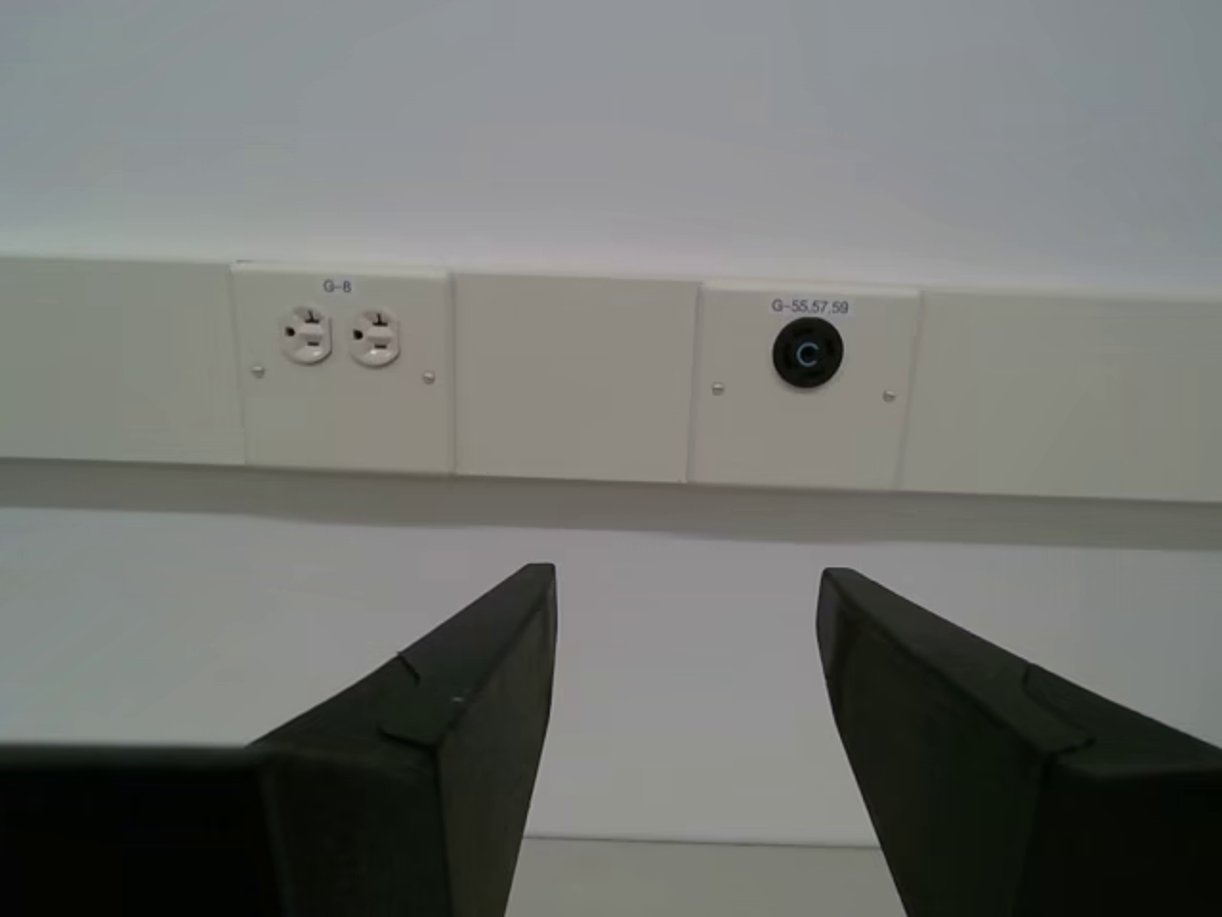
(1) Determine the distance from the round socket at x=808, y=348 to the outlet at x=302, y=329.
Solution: 29.8cm
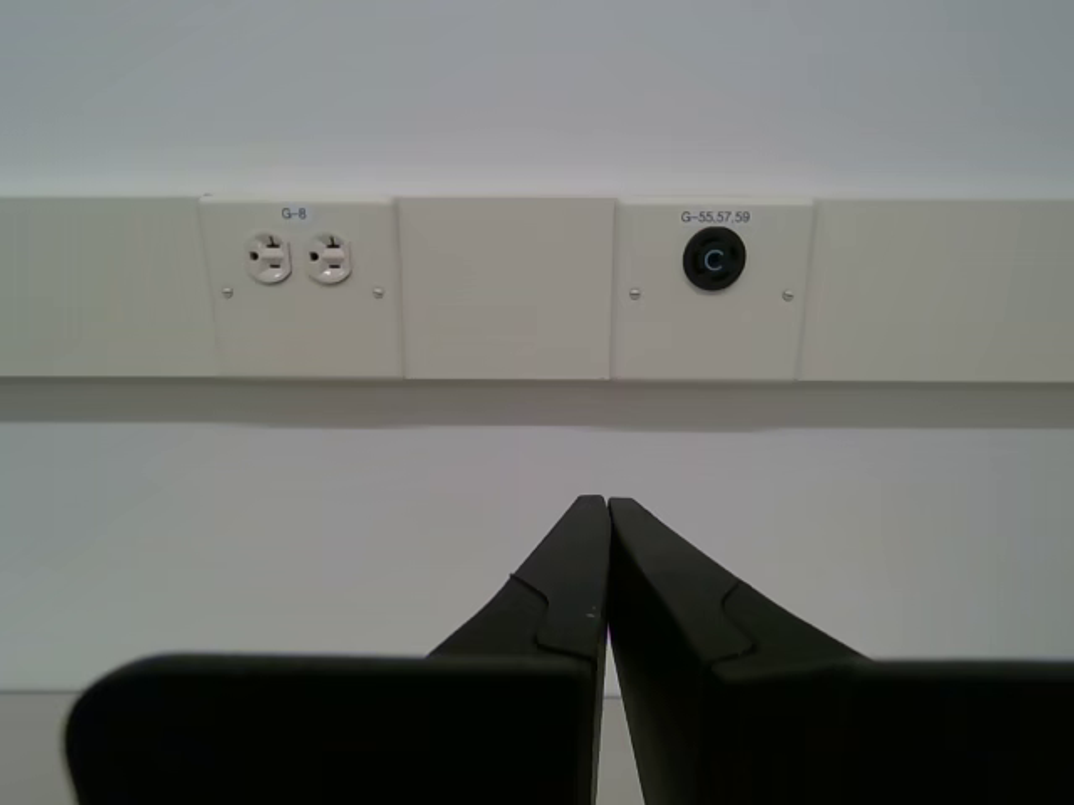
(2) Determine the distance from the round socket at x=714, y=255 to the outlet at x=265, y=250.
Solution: 29.6cm
